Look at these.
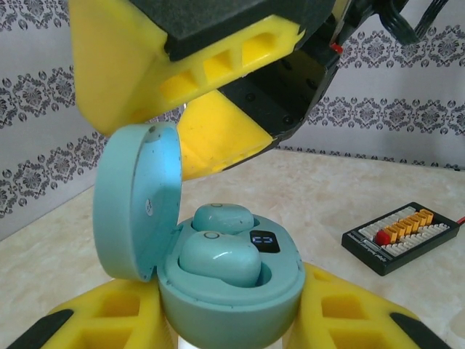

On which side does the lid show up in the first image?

Left.

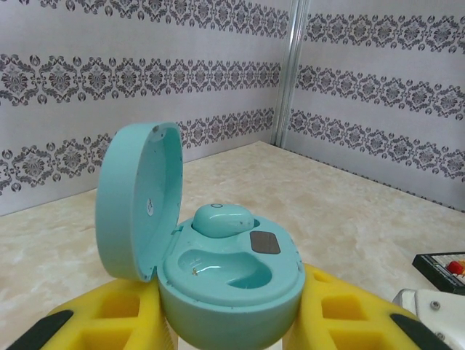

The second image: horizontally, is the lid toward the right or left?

Left.

